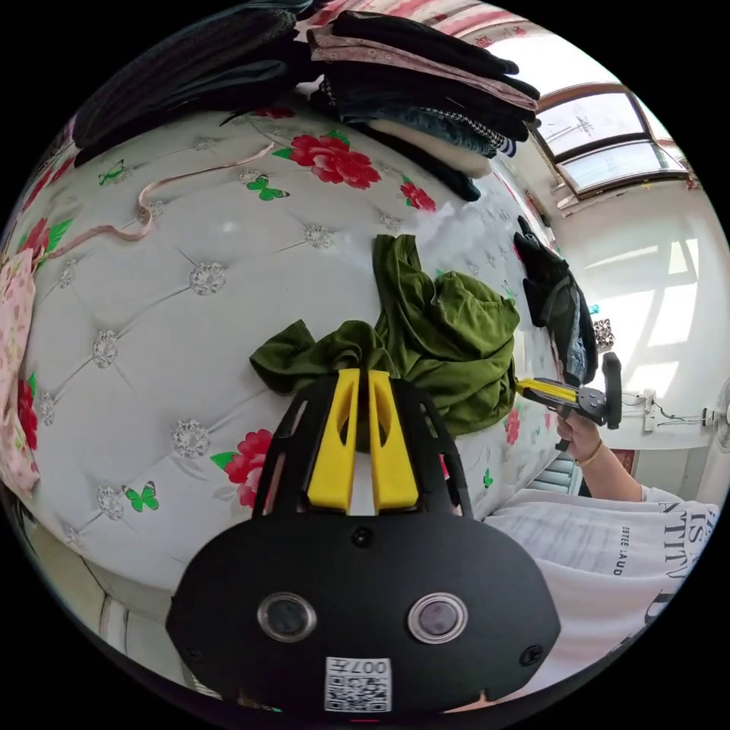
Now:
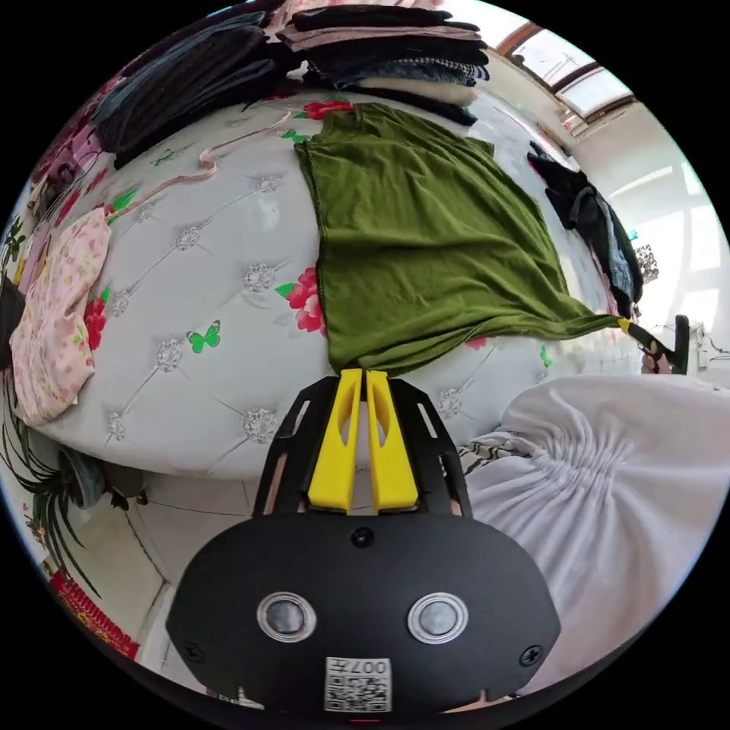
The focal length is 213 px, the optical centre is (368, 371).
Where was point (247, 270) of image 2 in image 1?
[176, 425]
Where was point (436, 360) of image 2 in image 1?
hidden
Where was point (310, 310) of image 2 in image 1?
[252, 485]
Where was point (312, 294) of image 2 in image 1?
[254, 467]
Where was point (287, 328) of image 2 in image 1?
[229, 502]
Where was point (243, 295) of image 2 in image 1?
[175, 458]
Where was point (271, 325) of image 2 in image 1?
[211, 497]
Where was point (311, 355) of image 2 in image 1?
hidden
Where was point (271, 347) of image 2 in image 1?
[213, 519]
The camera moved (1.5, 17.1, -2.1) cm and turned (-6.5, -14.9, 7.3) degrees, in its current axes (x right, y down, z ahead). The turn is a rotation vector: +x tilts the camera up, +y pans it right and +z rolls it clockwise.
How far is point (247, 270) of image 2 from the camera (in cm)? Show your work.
Same point in image 1: (176, 425)
Lens distortion: too large to triangulate
Depth ≈ 21.3 cm
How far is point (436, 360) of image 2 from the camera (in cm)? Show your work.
Same point in image 1: hidden, so can't triangulate
Depth ≈ 26.2 cm
